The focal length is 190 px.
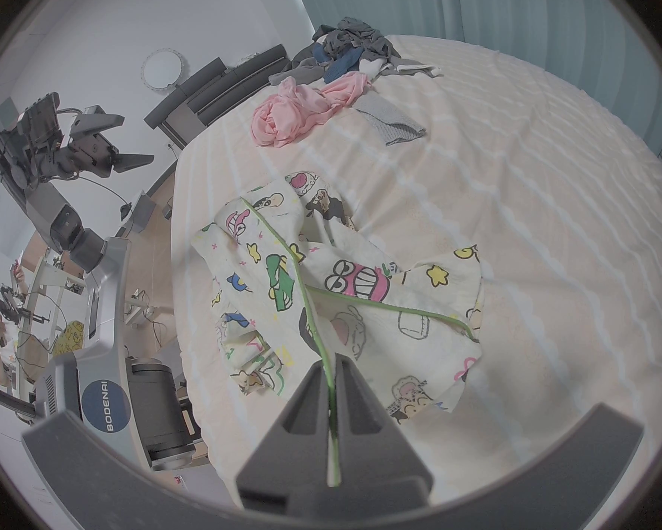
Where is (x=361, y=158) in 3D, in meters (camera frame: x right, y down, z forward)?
(0.048, -0.165, 0.275)

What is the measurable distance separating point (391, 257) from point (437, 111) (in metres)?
0.31

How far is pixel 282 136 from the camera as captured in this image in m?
0.36

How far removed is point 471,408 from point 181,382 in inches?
27.35

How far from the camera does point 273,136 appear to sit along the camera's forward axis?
36.3 centimetres

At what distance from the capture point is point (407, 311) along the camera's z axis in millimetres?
131

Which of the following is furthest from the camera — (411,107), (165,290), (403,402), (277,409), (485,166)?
(165,290)

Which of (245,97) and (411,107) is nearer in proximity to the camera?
(411,107)

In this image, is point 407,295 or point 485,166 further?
point 485,166

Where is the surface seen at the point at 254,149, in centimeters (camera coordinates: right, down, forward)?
(-18.7, -28.2, 41.1)

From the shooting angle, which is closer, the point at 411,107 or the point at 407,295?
the point at 407,295

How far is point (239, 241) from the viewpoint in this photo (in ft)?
0.65

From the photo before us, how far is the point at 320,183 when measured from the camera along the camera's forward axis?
24.1 centimetres

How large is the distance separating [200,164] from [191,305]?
1.639 feet

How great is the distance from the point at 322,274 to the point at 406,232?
119 mm

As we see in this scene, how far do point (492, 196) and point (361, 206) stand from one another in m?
0.17

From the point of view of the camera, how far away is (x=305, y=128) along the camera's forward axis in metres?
0.35

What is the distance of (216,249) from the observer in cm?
22.8

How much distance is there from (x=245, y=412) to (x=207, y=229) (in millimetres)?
246

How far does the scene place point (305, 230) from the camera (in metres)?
0.20

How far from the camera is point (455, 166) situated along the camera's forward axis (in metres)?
0.21

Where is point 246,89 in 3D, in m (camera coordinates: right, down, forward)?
(-0.899, -1.872, 1.496)

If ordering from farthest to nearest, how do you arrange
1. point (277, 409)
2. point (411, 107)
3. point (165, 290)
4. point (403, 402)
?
point (165, 290)
point (411, 107)
point (277, 409)
point (403, 402)
